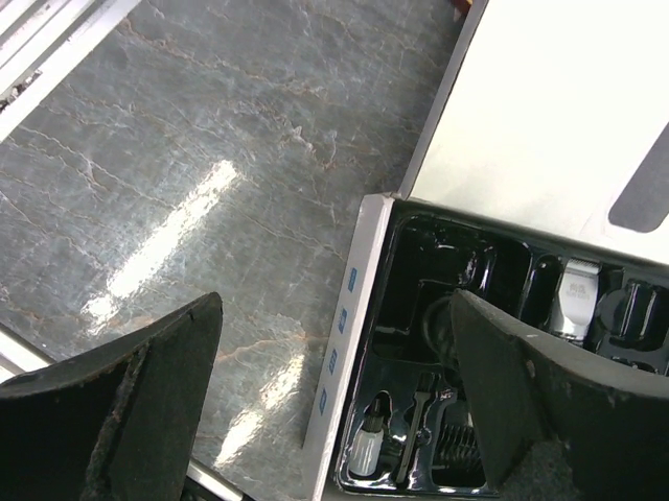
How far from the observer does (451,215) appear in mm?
267

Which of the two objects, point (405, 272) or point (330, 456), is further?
point (405, 272)

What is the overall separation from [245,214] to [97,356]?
20.5 centimetres

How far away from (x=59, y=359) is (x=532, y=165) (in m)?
0.333

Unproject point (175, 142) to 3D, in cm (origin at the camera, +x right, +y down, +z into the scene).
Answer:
(-11.0, -7.3, 27.2)

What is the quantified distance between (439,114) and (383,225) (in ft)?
0.233

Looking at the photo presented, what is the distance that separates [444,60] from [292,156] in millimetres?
137

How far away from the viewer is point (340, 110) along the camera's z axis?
0.960ft

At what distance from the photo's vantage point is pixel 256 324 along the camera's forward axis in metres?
0.300

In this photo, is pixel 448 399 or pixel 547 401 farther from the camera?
pixel 448 399

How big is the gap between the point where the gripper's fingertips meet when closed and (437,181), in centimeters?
13.1

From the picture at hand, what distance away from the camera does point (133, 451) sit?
0.086 m

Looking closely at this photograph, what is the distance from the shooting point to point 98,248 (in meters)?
0.271

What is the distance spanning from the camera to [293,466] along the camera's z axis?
32.0 cm

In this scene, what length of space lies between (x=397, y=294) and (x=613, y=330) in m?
0.169

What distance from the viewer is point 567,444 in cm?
7.4

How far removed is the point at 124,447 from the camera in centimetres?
8.3

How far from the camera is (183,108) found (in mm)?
271

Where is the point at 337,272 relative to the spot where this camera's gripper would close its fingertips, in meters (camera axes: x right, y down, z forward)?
(-0.001, -0.003, 0.159)

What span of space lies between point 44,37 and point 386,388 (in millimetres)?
309

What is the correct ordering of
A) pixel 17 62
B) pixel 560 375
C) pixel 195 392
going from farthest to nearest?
1. pixel 17 62
2. pixel 195 392
3. pixel 560 375

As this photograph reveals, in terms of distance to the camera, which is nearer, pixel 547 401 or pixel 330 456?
pixel 547 401

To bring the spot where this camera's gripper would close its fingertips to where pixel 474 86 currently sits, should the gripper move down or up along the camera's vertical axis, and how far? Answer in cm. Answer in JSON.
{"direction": "up", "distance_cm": 11.0}

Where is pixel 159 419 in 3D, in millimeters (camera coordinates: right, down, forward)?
(-44, 41, 98)

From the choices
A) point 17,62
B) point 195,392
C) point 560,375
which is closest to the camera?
point 560,375

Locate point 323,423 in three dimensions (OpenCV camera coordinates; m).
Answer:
(-0.011, 0.114, 0.271)

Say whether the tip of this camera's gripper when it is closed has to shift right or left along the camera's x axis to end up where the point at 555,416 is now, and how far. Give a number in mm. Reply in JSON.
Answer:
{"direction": "right", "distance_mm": 43}
